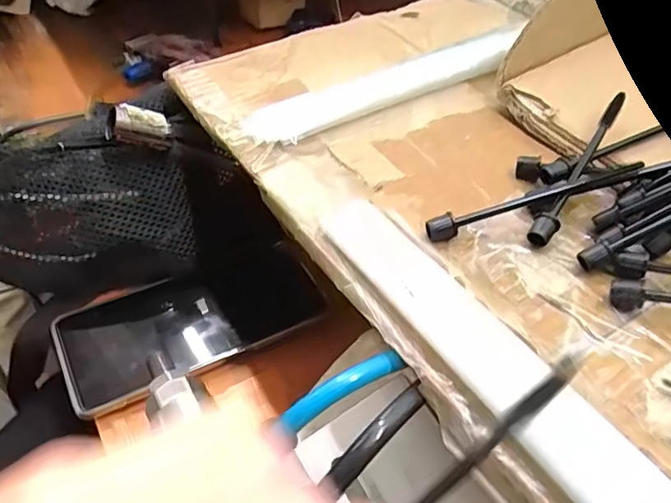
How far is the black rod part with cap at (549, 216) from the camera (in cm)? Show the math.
Edges: (625, 98), (531, 245)
Physical size: about 8.1 cm
Apparent size = sqrt((625 - 531)^2 + (245 - 98)^2) = 174 px
Focal length: about 540 px
Distance from the camera = focal length * physical size / apparent size = 540 * 8.1 / 174 = 25.1 cm
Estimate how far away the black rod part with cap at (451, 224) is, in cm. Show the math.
Edges: (427, 232), (641, 162)
Physical size: about 10.0 cm
Apparent size = sqrt((641 - 427)^2 + (232 - 162)^2) = 225 px
Distance from the camera = focal length * physical size / apparent size = 540 * 10.0 / 225 = 24.0 cm
